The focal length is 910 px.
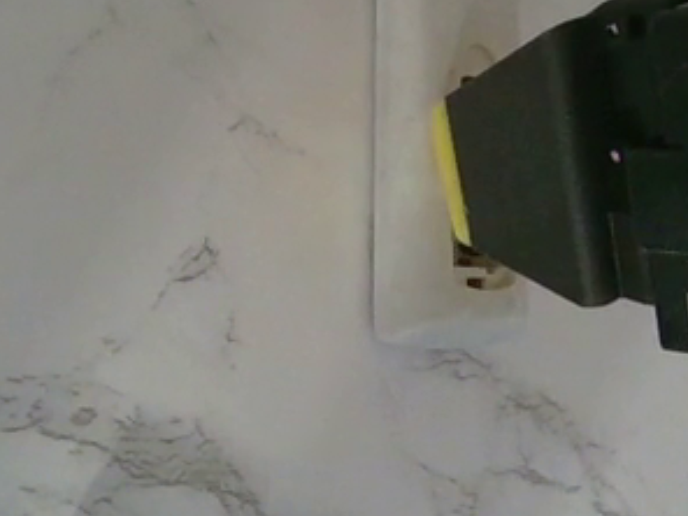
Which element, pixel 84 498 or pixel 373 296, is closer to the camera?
pixel 84 498

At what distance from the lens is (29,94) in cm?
19.8

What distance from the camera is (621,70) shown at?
17.9 cm

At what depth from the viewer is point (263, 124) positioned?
236 millimetres

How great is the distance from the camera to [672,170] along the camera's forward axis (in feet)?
0.50

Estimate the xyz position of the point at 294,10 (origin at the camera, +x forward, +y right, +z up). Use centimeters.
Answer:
(24.2, -1.4, 6.7)

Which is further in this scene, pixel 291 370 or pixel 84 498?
pixel 291 370

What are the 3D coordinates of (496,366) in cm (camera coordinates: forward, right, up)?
(28.8, 4.8, -3.3)

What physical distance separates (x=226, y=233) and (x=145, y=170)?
0.087ft

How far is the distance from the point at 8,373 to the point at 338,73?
0.387 feet

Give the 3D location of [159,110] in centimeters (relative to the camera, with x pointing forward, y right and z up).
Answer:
(21.7, -4.4, 3.6)

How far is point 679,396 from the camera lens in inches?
13.90

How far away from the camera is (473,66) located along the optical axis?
256 mm

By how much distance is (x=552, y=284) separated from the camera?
19.8 centimetres

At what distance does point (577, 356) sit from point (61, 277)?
0.604 ft

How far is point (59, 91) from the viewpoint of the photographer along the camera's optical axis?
0.20 meters

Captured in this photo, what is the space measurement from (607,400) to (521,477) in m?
0.05

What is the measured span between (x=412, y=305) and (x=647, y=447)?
5.69 inches

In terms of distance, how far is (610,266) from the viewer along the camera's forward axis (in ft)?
0.62

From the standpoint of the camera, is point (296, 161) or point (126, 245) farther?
point (296, 161)
